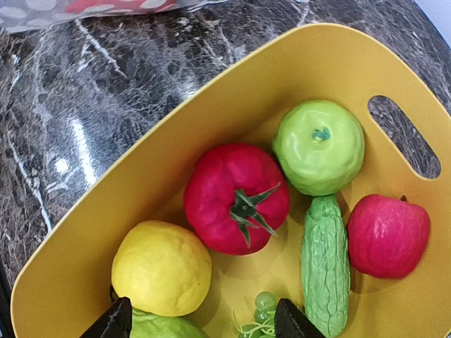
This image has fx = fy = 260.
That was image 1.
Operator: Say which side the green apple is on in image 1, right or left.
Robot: right
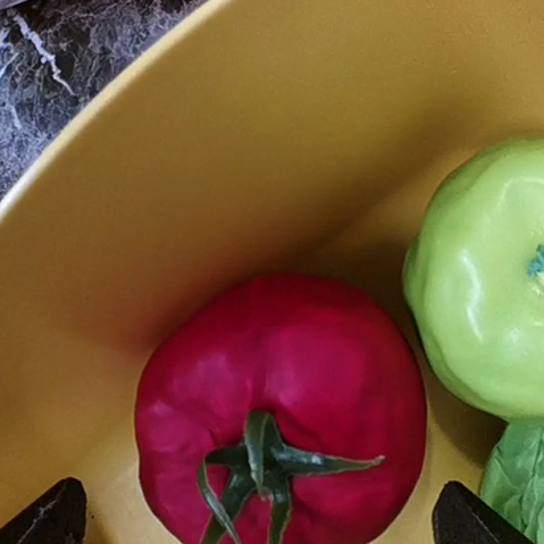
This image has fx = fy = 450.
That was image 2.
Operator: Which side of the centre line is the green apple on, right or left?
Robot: right
